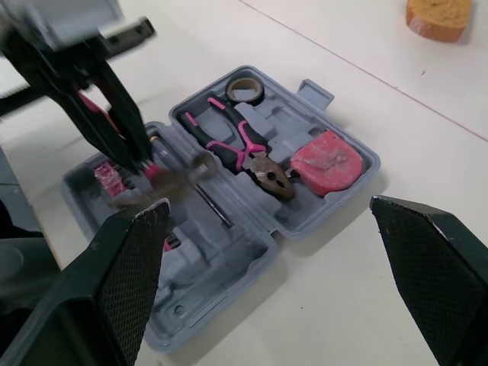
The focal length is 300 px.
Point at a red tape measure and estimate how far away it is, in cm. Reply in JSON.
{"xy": [329, 162], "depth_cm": 26.9}
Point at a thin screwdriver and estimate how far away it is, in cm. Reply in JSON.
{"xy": [213, 202], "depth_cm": 26.8}
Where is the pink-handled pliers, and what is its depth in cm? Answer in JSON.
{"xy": [228, 156], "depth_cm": 29.1}
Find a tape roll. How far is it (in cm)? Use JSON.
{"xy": [245, 90], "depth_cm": 34.9}
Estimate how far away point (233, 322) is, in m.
0.221
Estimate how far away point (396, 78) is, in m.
0.346
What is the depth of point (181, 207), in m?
0.271
